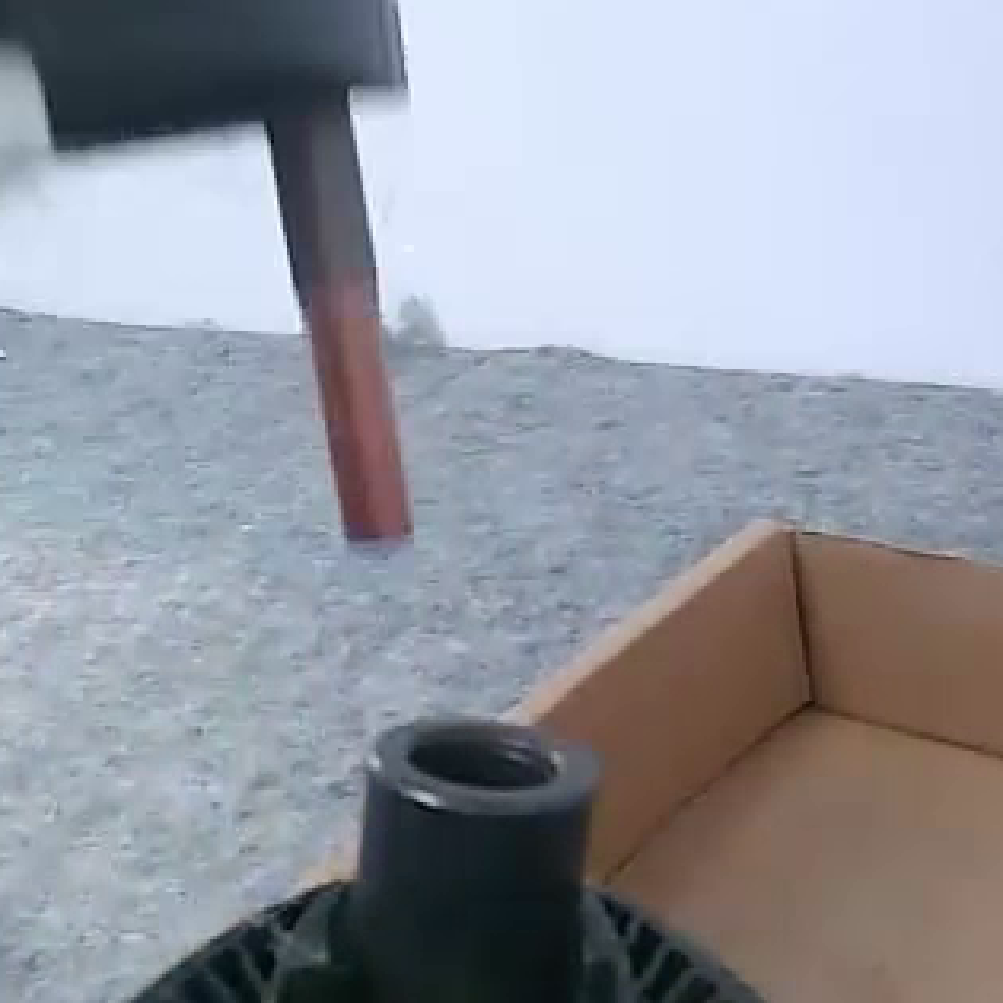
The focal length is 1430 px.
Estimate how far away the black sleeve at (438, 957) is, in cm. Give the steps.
True size ≈ 1.9 cm
Endpoints: (346, 948), (581, 971)
Size in the image = sqrt((581 - 346)^2 + (971 - 948)^2) = 236 px
Depth = focal length * true size / size in the image = 1430 * 1.9 / 236 = 11.5 cm
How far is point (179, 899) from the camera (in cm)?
25.9
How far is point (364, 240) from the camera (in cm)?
15.2
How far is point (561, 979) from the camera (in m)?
0.113
